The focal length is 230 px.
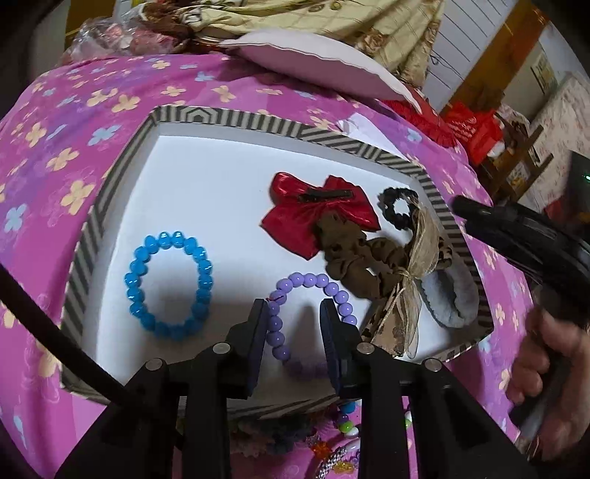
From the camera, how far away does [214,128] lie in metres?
0.190

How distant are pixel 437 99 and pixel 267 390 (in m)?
1.445

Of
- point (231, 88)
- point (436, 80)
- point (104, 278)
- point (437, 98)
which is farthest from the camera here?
point (437, 98)

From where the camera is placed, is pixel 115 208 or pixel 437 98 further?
pixel 437 98

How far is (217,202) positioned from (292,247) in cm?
6.7

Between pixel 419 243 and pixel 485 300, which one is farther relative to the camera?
pixel 485 300

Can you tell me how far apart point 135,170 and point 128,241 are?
0.063 meters

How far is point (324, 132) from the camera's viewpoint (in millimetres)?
214

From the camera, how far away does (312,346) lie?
0.133 meters

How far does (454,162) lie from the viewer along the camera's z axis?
0.426 m

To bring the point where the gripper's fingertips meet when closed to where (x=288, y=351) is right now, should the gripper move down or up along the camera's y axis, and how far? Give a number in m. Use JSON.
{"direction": "down", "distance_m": 0.027}

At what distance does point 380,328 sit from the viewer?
0.420ft

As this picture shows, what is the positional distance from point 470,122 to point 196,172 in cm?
134.2

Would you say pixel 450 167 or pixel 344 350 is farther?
pixel 450 167

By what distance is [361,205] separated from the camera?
19.9 cm

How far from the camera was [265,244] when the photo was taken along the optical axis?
16.0 cm

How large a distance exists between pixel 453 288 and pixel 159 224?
0.830 feet

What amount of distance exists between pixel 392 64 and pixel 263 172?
899mm

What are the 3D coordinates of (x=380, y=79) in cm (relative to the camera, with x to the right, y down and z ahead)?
(16.4, -32.4, 32.6)

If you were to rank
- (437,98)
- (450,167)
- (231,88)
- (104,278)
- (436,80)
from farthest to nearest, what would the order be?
(437,98), (436,80), (450,167), (231,88), (104,278)

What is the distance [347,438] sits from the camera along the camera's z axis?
0.099m

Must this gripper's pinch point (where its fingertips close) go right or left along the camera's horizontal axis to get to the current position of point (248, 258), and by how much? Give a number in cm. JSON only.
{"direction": "left", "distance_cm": 3.1}

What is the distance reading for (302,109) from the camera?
31.3 centimetres

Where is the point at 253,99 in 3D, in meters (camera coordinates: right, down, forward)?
(-0.062, -0.220, 0.281)

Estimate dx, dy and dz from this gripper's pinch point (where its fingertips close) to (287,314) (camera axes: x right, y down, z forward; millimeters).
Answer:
(-5, 7, 8)

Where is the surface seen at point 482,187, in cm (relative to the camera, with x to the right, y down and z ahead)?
(57.5, -18.4, 50.4)

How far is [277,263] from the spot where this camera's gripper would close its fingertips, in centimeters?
3.6
